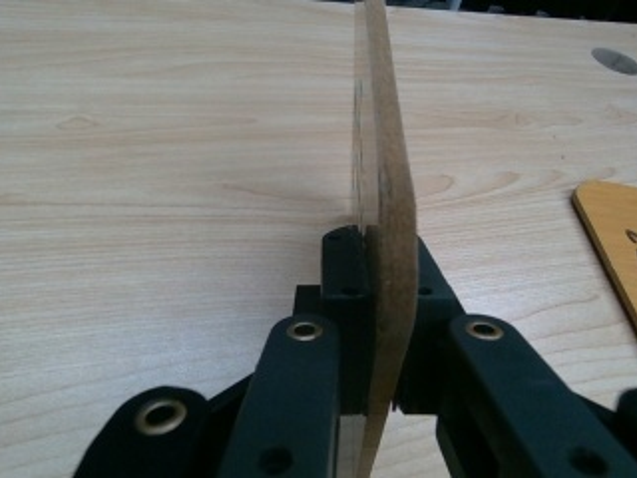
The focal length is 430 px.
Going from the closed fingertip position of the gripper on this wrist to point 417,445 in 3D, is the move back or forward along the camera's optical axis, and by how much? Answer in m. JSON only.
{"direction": "forward", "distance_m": 0.056}

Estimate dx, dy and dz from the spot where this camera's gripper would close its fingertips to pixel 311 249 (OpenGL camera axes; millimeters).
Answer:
(-15, 1, -105)

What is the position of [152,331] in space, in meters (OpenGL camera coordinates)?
(-0.069, -0.038, -0.178)

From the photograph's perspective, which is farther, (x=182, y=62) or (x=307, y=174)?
(x=182, y=62)

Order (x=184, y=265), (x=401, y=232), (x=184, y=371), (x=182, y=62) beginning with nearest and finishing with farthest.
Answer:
1. (x=401, y=232)
2. (x=184, y=371)
3. (x=184, y=265)
4. (x=182, y=62)

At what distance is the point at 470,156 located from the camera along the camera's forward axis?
28.6cm

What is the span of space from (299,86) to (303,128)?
45mm

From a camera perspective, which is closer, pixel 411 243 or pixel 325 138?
pixel 411 243

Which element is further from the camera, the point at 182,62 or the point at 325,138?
the point at 182,62

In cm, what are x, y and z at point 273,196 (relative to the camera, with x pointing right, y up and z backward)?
(-2.4, 2.3, -23.5)

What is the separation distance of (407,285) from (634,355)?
20.8 cm

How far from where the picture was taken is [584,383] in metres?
0.20

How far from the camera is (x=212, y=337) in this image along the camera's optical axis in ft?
0.59

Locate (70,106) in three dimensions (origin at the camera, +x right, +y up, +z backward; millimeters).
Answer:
(-146, 78, -253)

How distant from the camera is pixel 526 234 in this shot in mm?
249

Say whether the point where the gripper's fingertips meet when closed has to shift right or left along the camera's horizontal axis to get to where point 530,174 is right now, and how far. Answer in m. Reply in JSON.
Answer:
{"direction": "right", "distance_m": 0.129}

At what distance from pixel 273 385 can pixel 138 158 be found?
208 mm

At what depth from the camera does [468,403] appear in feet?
0.21

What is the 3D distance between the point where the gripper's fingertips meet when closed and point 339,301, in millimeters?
34

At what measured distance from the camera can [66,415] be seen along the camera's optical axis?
15.4 centimetres

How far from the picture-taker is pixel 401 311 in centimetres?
6.8

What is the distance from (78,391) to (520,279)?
0.691 ft

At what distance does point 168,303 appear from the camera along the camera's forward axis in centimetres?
18.7

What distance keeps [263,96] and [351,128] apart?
0.06 meters

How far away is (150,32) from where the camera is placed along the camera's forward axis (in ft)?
1.03

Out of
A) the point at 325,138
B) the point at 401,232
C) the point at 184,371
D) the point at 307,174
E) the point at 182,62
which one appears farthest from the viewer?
the point at 182,62

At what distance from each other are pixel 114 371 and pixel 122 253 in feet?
0.18
